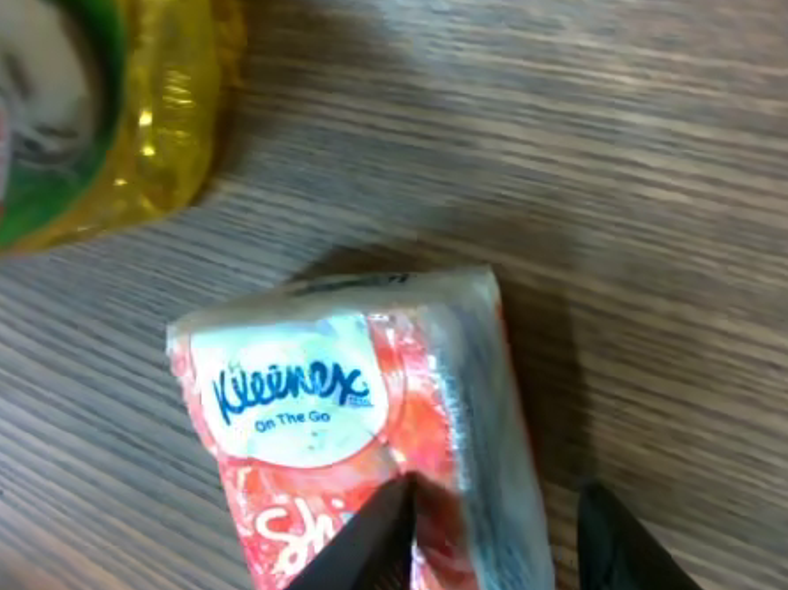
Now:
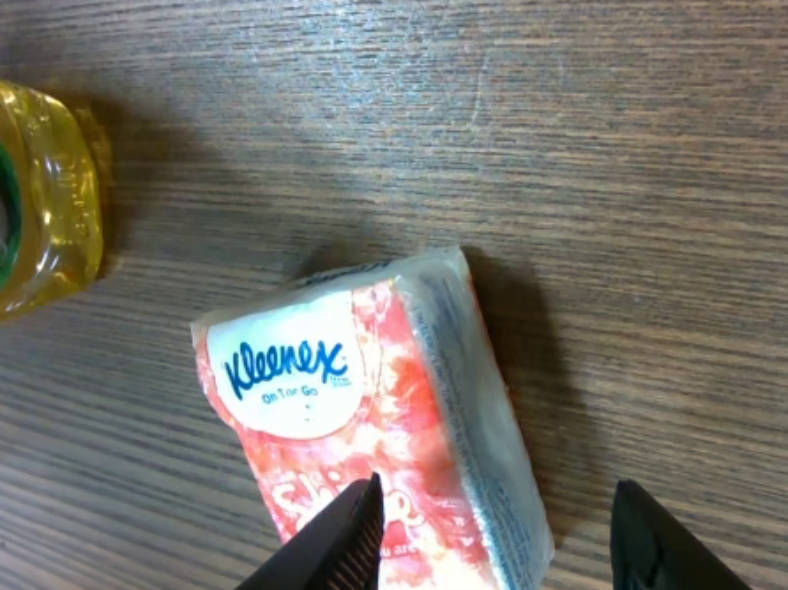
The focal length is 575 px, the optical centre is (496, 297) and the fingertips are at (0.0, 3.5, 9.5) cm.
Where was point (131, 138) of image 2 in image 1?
[280, 25]
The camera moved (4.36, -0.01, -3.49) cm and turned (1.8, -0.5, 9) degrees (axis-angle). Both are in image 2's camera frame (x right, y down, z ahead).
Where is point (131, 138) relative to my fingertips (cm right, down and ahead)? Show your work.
Same point in image 1: (280, 25)
Lens distortion: small
Without the rotation = (280, 25) rotated by (-1.8, 0.5, -9) degrees = (251, 84)
Parallax in x = 251 - 131 = 120 px
Pixels from centre = 251 - 496 = -245 px
Depth = (focal length * move right - pixels from centre * move ahead) / parallax = (575 * 4.36 - (-245) * (-3.49)) / 120 = (2507 - 855.05) / 120 = 1651.95 / 120 = 13.8 cm
Right of the camera ~ -8.9 cm
Down from the camera ~ -3.9 cm
From the fingertips = (right, down, depth) - fingertips = (-8.9, -3.9, 13.8) - (0.0, 3.5, 9.5) = (-8.9, -7.4, 4.3) cm
Between the fingers? no
